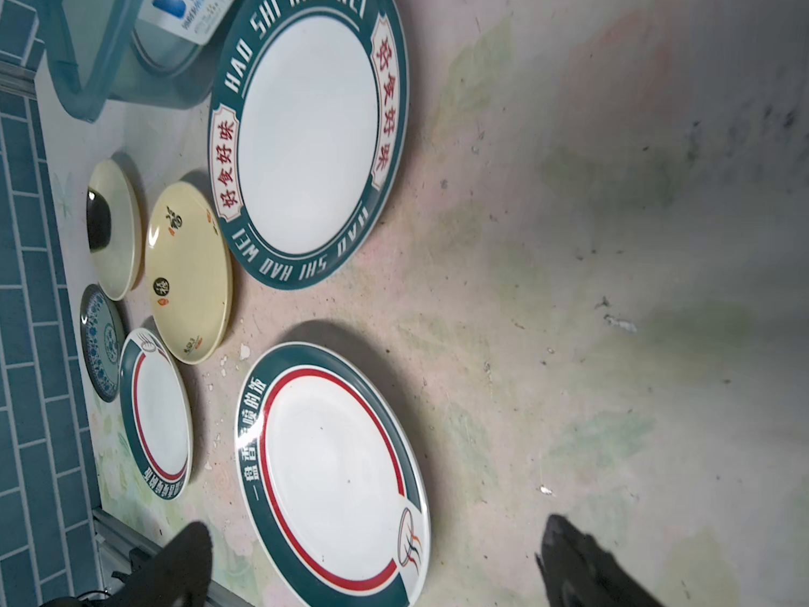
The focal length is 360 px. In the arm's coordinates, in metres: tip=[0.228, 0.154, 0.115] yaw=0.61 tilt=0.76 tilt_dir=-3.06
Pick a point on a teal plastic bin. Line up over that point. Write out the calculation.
Teal plastic bin: at (111, 56)
Going straight down, the gripper lands at: (509, 416)
Gap right in the picture ~ -0.224 m
Gap up in the picture ~ 0.192 m
Picture right, in the arm's axes = (cos(yaw), sin(yaw)) = (cos(0.61), sin(0.61)) = (0.820, 0.573)
Picture up, in the arm's axes = (-sin(yaw), cos(yaw)) = (-0.573, 0.820)
Move = gap right * picture right + gap up * picture up = -0.224 * (0.820, 0.573) + 0.192 * (-0.573, 0.820) = (-0.294, 0.029) m
New position = tip + move = (0.228, 0.154) + (-0.294, 0.029) = (-0.066, 0.183) m
Length of the move = sqrt((-0.294)**2 + 0.029**2) = 0.295 m
Lined up before the move (within 0.02 m)? 0.295 >= 0.02, so no
